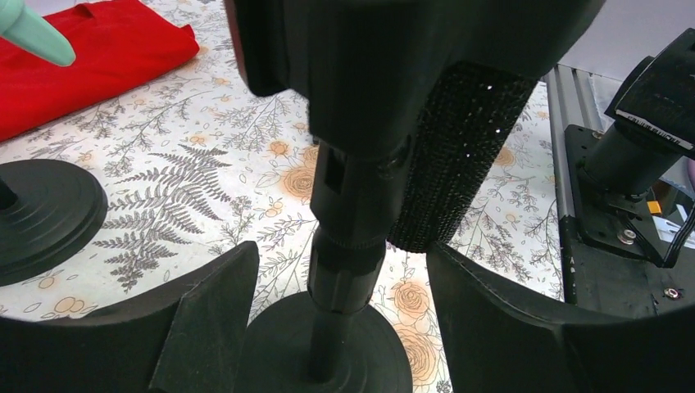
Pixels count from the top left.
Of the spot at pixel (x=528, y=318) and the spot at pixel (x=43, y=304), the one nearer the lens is the spot at pixel (x=528, y=318).
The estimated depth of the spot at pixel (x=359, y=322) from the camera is 22.8 cm.
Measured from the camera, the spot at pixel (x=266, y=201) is 30.7 cm away.
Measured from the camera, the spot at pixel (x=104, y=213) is 27.4 cm away.
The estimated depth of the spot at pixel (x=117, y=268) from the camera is 24.7 cm.
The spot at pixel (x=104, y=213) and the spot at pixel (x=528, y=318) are 30.6 cm apart.
